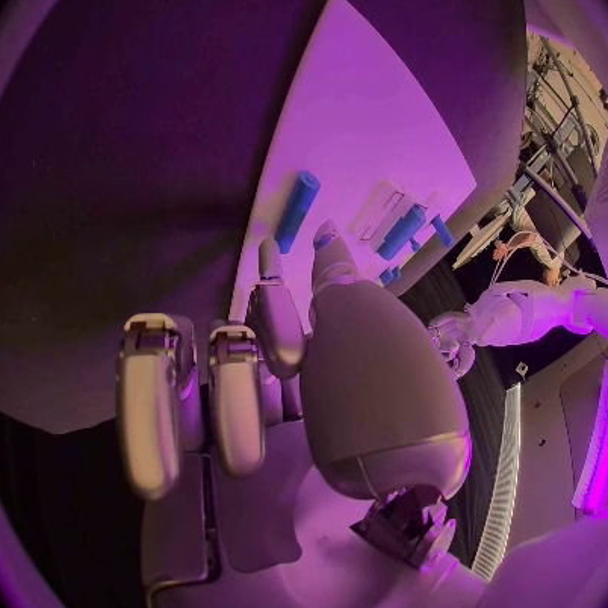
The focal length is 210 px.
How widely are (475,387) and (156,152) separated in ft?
7.639

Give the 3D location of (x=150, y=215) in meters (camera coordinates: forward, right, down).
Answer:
(0.089, -0.084, -0.038)

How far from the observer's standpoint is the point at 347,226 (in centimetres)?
18.6

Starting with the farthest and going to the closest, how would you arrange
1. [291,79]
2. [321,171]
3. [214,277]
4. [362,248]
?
[362,248] → [214,277] → [321,171] → [291,79]

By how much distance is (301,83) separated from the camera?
0.073 m

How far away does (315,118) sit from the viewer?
91 millimetres

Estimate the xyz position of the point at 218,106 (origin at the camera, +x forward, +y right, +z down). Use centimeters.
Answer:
(6.9, -3.8, -6.9)

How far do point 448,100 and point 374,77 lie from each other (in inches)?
3.44

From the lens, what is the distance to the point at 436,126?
0.409 feet

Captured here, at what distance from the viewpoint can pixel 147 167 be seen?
0.070 meters

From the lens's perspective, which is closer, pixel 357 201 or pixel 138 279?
pixel 138 279

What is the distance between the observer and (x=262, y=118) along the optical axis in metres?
0.083

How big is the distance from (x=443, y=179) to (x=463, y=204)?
7.98 inches

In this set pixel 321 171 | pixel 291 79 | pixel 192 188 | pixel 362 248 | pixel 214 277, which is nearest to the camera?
pixel 291 79

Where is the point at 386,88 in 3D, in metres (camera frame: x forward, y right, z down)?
(0.088, 0.048, -0.103)

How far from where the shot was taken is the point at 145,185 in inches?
3.00

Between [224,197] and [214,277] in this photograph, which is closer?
[224,197]

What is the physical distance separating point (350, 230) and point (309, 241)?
0.047 meters

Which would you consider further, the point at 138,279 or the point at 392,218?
the point at 392,218

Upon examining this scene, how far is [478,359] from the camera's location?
1.635 m

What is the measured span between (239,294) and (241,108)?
134 millimetres

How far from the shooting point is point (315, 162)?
11.4 cm

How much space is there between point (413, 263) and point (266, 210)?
0.473 m
